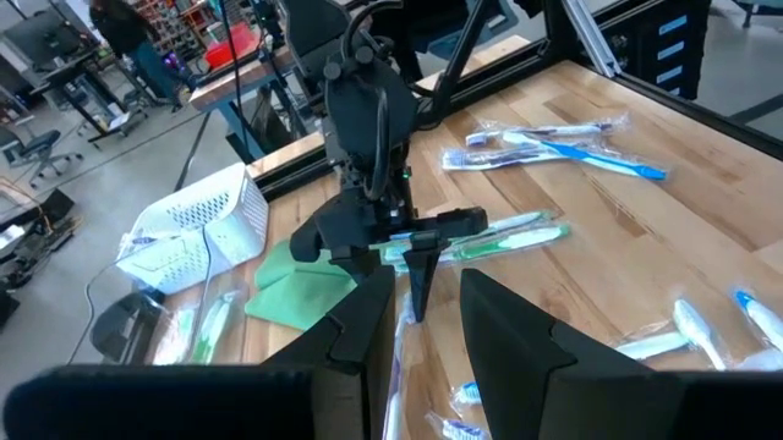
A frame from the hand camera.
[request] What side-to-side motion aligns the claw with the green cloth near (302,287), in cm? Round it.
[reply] 12 centimetres to the left.
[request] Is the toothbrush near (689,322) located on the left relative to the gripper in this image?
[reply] No.
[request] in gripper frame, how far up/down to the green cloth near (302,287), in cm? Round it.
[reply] 17 centimetres down.
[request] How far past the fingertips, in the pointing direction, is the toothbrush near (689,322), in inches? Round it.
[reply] 6 inches.
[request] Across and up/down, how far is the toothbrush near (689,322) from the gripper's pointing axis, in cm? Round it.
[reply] 20 centimetres to the right, then 11 centimetres down.
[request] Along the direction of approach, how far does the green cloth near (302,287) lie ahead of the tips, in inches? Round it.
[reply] 12 inches.
